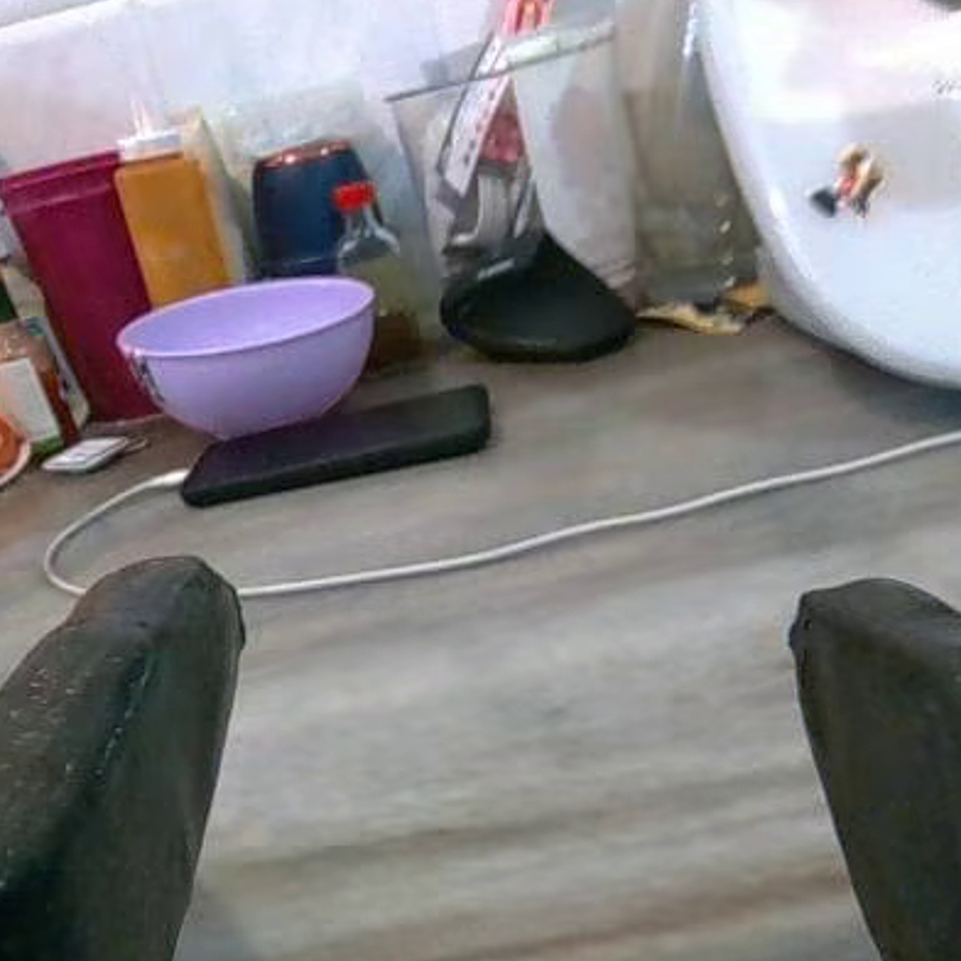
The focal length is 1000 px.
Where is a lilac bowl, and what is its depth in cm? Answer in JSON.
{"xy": [261, 356], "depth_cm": 48.6}
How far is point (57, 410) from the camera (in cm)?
60.2
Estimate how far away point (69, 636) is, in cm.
7.8
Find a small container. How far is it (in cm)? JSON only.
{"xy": [64, 209], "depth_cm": 59.0}
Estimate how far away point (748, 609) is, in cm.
28.9
